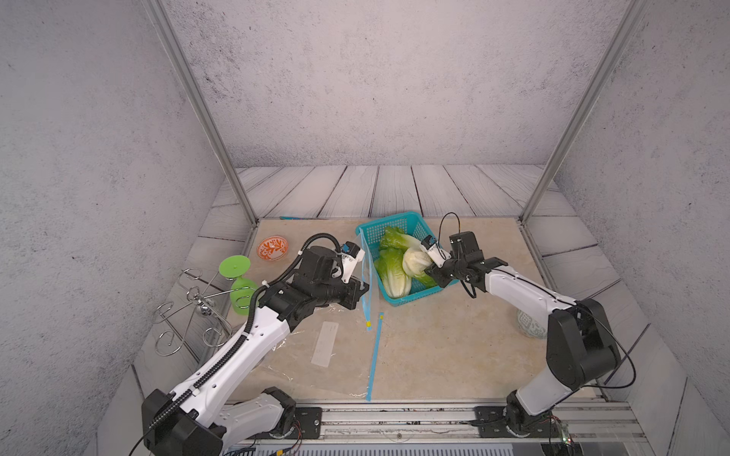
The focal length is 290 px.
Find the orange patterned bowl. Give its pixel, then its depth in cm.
(271, 248), 110.0 cm
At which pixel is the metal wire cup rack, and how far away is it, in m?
(200, 298), 0.647 m
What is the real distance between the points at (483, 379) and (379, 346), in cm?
31.1
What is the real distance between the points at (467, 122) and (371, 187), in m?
0.419
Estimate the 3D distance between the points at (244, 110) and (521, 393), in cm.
109.8
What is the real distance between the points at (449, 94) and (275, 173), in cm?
67.7
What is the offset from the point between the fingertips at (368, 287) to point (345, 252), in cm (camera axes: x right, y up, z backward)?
-5.2, 9.5, 8.3
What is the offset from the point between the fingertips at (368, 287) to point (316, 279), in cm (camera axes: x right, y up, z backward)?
-10.2, 4.4, 16.8
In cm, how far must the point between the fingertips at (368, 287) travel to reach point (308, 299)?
22.7
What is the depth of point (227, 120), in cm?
94.3
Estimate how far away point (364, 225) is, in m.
1.079
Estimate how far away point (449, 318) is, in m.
0.946
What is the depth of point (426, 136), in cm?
99.6
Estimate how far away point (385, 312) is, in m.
0.957
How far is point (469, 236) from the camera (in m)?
0.716
